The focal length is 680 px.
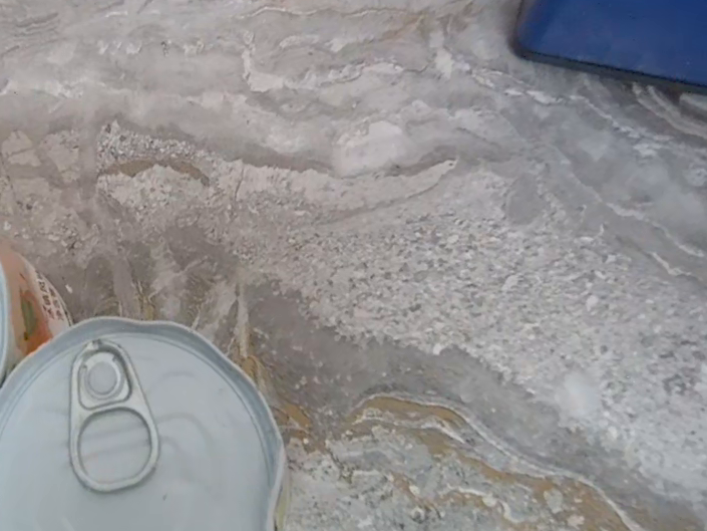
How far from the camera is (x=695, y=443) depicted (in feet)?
0.732

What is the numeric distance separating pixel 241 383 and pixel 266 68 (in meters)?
0.126

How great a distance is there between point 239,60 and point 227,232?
61 millimetres

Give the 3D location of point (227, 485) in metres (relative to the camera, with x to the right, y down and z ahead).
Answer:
(-0.029, 0.046, 0.148)

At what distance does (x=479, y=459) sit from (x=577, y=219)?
0.249 feet

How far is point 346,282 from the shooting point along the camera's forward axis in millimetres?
224

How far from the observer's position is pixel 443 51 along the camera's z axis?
247 millimetres

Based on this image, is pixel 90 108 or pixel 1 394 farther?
pixel 90 108

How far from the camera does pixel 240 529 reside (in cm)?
14.6

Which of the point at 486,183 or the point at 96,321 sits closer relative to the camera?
the point at 96,321

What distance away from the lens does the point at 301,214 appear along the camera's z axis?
0.750 feet

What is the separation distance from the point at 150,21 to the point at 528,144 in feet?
0.447

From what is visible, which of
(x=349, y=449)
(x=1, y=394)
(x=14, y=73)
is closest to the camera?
(x=1, y=394)

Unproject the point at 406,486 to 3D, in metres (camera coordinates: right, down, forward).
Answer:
(0.013, 0.061, 0.211)

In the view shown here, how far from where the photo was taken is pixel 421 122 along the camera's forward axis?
9.46 inches

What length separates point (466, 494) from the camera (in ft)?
0.697

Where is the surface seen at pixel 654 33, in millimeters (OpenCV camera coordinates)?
(79, -61, 223)

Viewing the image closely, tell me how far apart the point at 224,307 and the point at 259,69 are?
0.268ft

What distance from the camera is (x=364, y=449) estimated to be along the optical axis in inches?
8.36

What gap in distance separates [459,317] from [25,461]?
0.136 meters

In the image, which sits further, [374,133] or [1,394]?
[374,133]

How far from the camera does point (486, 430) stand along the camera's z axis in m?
0.218

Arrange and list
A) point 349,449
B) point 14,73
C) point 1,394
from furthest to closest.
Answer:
point 14,73, point 349,449, point 1,394
